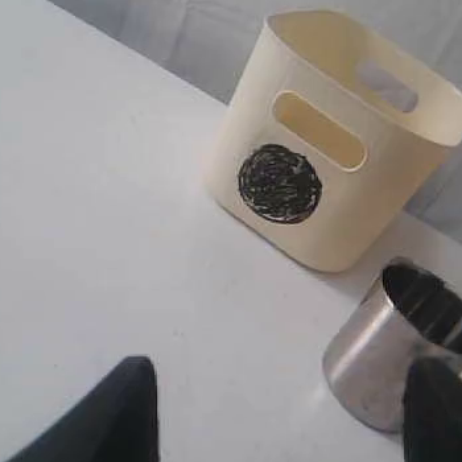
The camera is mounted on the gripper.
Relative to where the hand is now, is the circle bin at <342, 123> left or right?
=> right
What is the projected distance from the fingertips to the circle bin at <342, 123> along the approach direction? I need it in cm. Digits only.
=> 35.3
